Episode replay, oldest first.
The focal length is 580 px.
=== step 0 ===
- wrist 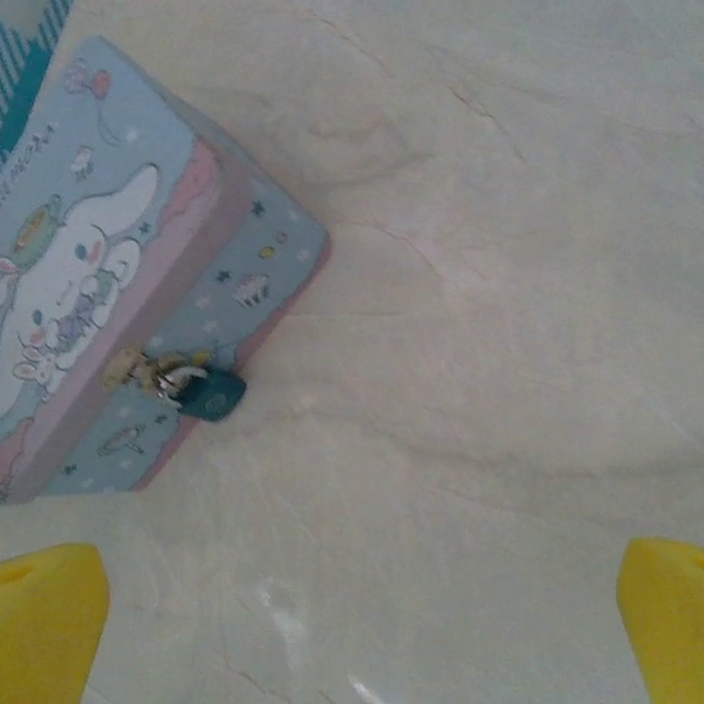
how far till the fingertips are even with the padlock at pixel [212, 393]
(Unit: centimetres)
Depth-wise, along the approach, the padlock at pixel [212, 393] lies in front of the fingers by 15.2 cm.
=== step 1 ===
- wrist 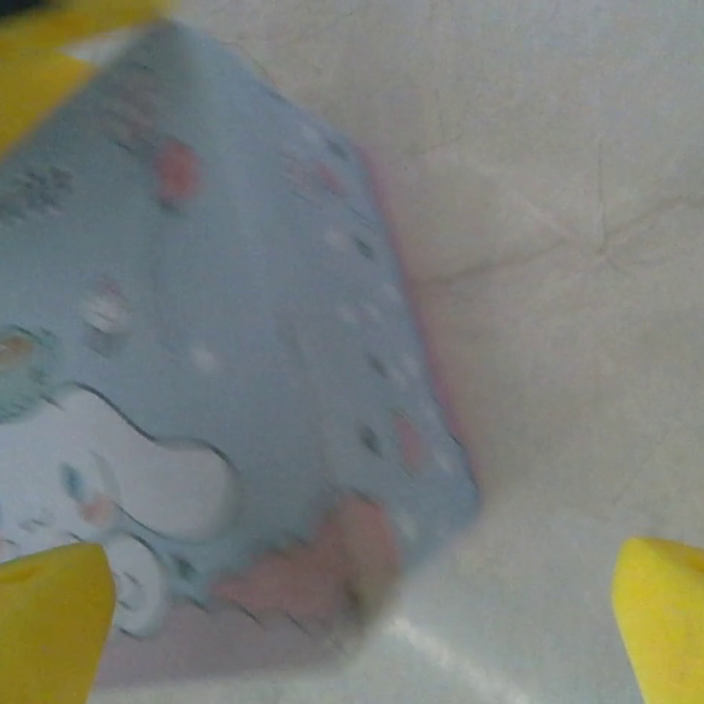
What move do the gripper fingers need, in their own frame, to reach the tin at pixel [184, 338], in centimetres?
The TCP reaches the tin at pixel [184, 338] after a tool-frame translation of 3.3 cm left, 2.8 cm up and 3.0 cm forward.
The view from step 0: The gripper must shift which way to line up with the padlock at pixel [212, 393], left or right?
In the photo, the padlock at pixel [212, 393] is found to the left of the gripper.
